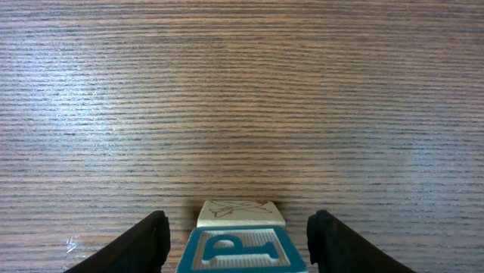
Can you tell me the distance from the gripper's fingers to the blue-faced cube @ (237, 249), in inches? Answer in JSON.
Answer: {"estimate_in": 1.0}
